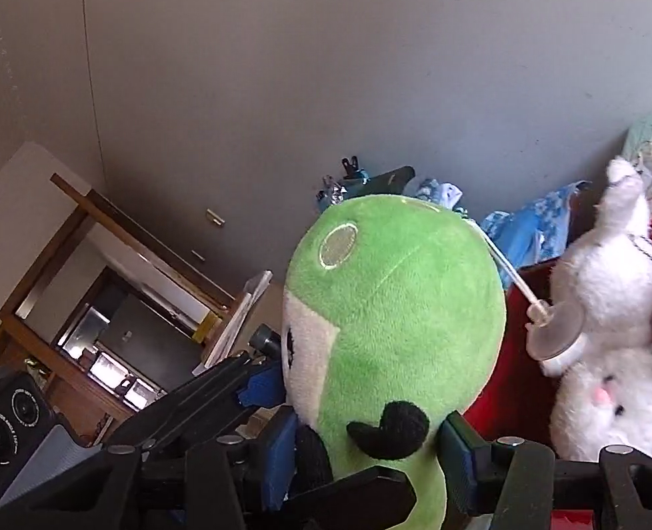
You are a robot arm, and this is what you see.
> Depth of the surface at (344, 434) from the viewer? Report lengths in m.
0.12 m
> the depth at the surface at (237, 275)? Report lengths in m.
2.38 m
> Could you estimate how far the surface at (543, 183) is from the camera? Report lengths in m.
0.85 m
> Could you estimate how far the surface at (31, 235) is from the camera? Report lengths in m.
2.45 m
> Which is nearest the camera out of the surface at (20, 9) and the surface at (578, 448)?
The surface at (578, 448)
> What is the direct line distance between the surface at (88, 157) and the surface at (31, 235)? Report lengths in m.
0.64 m
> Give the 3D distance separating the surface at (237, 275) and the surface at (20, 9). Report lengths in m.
1.57 m
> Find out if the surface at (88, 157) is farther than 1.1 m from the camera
Yes
